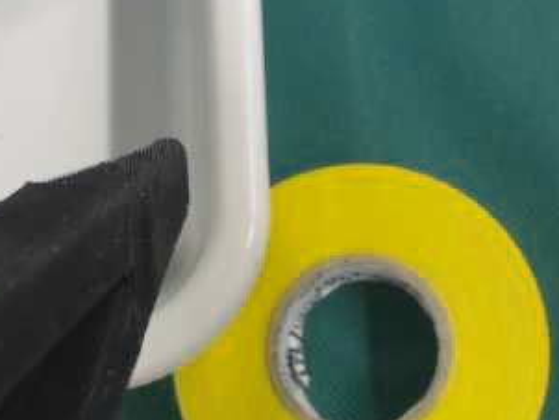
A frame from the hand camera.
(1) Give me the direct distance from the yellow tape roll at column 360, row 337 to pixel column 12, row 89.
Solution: Around 9.7 cm, point to point.
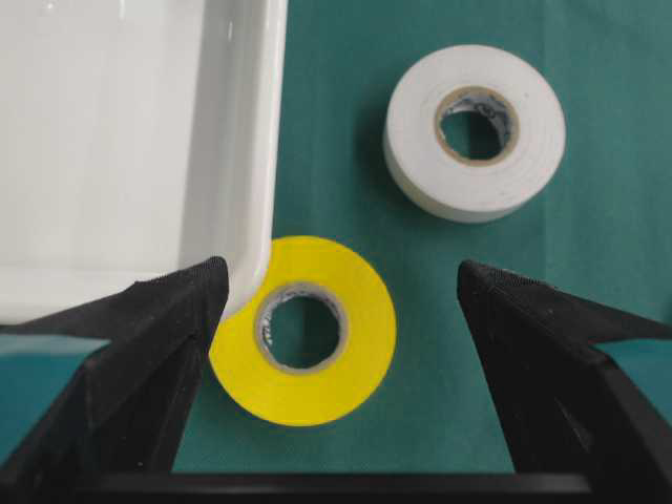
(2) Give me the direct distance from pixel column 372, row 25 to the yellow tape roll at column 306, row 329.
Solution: Around 14.5 cm, point to point.
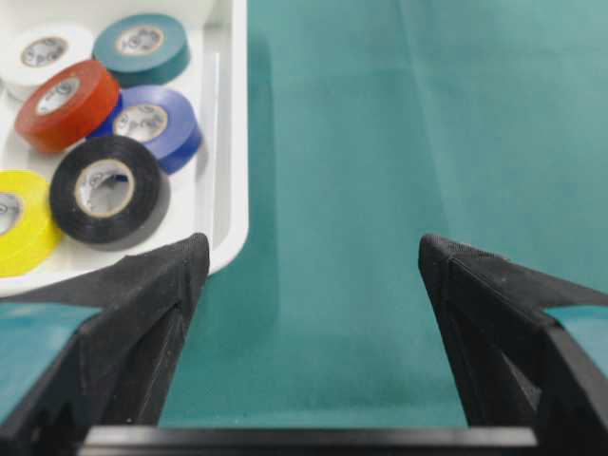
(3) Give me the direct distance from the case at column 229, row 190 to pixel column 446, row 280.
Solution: Around 22.2 cm, point to point.
